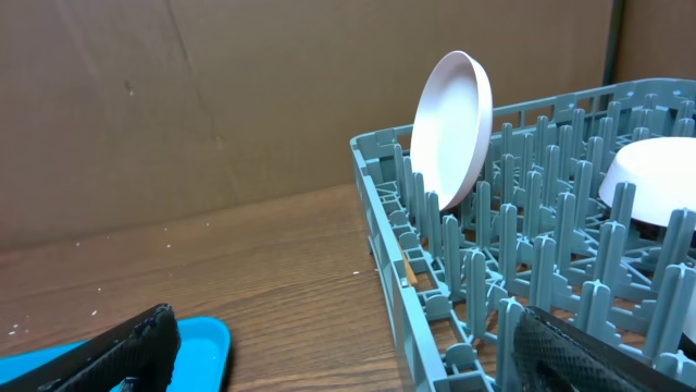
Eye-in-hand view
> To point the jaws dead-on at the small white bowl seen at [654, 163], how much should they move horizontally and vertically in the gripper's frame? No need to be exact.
27 cm right; 3 cm down
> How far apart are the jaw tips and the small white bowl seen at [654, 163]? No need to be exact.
36 cm
